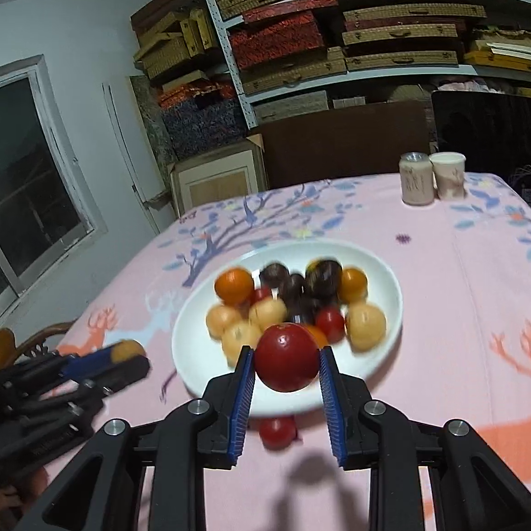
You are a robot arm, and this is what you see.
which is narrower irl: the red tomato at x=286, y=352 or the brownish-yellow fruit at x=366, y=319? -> red tomato
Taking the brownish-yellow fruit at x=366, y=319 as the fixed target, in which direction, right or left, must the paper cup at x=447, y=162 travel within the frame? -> left
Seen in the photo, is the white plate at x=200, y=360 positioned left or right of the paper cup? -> left
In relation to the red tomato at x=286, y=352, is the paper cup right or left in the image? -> right
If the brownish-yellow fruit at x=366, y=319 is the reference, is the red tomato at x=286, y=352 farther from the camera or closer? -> closer
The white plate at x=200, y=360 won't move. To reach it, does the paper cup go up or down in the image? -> down
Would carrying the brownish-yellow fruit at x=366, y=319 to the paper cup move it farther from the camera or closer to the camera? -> farther
